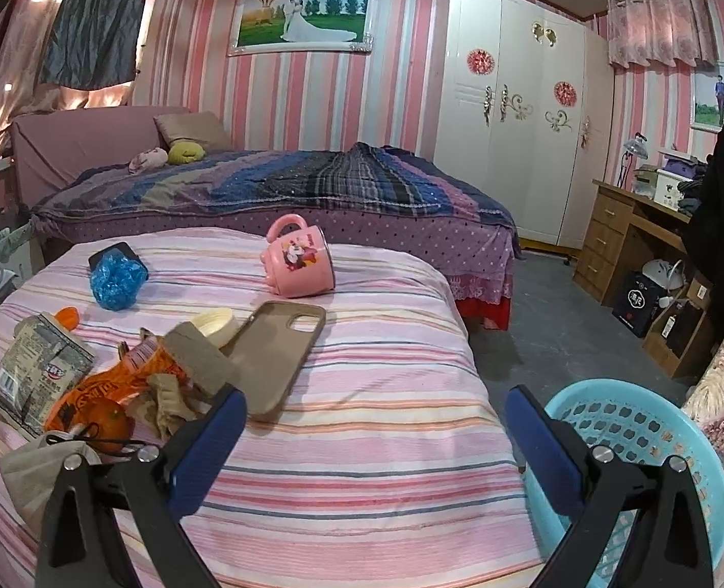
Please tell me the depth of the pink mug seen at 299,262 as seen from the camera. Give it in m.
Approximately 0.330 meters.

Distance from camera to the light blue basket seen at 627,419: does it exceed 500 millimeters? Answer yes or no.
No.

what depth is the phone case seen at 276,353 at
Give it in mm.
Approximately 269 millimeters.

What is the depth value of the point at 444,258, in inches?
Approximately 36.3 inches.

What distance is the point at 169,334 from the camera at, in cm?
Approximately 19.7 centimeters.

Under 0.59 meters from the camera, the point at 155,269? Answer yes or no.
Yes.

